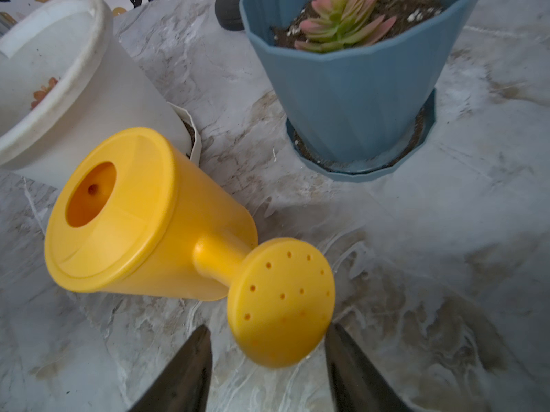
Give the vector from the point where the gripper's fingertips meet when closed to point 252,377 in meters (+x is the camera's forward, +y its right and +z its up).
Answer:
(0.093, -0.017, -0.080)

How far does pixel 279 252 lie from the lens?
9.6cm

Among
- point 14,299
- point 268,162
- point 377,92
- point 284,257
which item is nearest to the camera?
point 284,257

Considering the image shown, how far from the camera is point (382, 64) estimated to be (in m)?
0.112

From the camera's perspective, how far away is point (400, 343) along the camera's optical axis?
0.169m

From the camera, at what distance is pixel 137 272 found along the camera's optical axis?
0.114 meters

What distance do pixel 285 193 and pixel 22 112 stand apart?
279 mm

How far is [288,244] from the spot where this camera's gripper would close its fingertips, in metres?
0.036

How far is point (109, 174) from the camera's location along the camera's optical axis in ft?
0.474

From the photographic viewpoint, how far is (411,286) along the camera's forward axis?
17.8 centimetres

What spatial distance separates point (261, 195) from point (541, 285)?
0.218m

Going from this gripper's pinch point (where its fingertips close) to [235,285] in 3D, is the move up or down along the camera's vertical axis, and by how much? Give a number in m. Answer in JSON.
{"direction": "up", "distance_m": 0.021}

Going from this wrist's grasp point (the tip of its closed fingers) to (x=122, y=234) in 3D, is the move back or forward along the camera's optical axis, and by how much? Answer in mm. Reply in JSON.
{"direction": "forward", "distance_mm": 18}

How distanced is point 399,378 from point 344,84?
0.600ft

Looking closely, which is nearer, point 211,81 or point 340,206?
point 340,206

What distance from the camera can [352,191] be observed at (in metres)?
0.216

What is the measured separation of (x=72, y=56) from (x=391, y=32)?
0.310m

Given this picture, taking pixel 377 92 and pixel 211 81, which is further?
pixel 211 81

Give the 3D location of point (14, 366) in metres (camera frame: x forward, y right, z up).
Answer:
(0.258, -0.298, -0.171)

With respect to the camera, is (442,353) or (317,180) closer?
(442,353)

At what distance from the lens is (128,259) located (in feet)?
0.359

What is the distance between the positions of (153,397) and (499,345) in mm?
205

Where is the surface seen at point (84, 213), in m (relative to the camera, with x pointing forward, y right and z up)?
(0.140, -0.118, -0.004)

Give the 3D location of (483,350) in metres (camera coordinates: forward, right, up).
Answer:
(0.156, 0.137, -0.089)

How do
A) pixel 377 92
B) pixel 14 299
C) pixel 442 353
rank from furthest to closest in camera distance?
pixel 14 299, pixel 442 353, pixel 377 92

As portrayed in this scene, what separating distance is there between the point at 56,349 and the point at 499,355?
15.83 inches

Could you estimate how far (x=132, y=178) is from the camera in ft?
0.407
